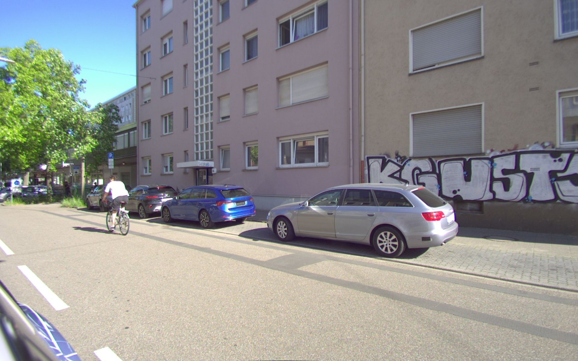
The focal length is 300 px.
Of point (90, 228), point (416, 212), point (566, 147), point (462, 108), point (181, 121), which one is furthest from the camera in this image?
point (181, 121)

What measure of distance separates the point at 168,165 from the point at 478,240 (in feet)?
63.6

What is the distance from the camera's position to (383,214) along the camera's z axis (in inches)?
243

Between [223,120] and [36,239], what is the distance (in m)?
10.7

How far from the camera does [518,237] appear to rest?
24.4 ft

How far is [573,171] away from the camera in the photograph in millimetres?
7475

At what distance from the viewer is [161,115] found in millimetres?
21611

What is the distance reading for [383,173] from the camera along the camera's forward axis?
422 inches

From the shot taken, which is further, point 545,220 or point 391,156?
point 391,156

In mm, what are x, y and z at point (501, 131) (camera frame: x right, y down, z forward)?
(6085, -1322, 8409)

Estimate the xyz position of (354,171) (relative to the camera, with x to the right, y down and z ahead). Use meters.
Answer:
(2.66, -0.28, 11.36)

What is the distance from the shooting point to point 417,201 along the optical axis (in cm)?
592

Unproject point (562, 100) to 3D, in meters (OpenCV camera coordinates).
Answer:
(7.08, -1.95, 7.65)

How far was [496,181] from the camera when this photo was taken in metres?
8.53

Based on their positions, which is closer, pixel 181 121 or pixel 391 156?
pixel 391 156

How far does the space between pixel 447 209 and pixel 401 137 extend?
5.11m

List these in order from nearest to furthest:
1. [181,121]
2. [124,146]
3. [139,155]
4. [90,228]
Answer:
[90,228] < [181,121] < [139,155] < [124,146]

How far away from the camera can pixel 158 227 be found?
11.3 metres

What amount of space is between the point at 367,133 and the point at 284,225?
520 cm

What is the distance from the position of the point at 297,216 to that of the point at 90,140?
71.3 feet

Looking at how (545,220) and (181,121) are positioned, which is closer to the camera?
(545,220)

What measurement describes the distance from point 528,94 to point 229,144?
12640 mm

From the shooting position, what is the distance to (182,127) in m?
19.7
